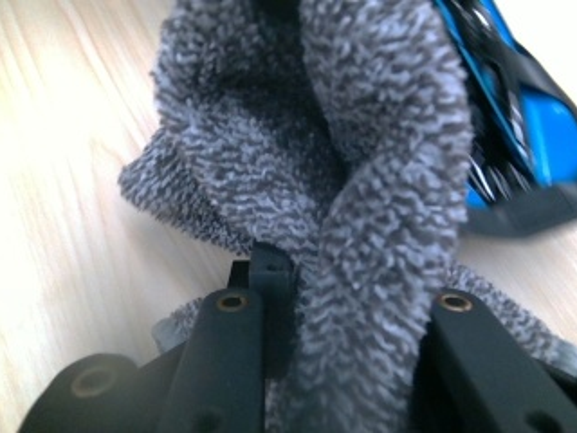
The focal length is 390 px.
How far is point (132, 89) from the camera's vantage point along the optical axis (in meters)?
0.153

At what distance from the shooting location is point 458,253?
0.134 m

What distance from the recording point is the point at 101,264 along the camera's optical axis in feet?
0.433

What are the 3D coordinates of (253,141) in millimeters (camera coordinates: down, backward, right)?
(-17, -90, -8)

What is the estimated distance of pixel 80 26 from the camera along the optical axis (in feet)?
0.530

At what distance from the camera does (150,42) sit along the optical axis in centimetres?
16.0

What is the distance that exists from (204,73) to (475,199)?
0.263ft

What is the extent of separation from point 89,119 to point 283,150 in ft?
0.318

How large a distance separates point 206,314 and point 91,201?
0.092m

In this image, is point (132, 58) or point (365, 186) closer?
point (365, 186)

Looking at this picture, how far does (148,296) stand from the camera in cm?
13.0

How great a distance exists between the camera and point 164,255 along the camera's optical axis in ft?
0.439

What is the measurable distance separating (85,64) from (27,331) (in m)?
0.104

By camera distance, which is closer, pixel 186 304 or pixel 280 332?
pixel 280 332

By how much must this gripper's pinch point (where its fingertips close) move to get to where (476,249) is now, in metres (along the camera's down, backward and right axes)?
(0.003, -0.026, 0.059)

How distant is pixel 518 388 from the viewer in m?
0.052

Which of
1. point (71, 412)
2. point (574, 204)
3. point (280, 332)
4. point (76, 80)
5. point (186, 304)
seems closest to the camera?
point (71, 412)

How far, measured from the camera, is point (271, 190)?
0.090 m

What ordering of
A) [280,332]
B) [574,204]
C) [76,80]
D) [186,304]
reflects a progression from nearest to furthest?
1. [280,332]
2. [574,204]
3. [186,304]
4. [76,80]

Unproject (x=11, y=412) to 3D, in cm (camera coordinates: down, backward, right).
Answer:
(6.0, -11.7, -8.5)

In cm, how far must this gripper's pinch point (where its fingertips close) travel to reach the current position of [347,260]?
4.1

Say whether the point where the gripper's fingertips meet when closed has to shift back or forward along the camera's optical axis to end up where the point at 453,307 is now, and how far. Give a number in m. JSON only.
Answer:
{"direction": "back", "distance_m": 0.041}

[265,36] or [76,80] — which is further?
[76,80]

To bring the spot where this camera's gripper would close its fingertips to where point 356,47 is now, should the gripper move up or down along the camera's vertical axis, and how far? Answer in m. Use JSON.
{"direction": "up", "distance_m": 0.037}

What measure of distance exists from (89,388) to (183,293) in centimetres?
7.4

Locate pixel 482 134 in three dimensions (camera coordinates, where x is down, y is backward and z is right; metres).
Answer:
(-0.025, -0.119, 0.059)
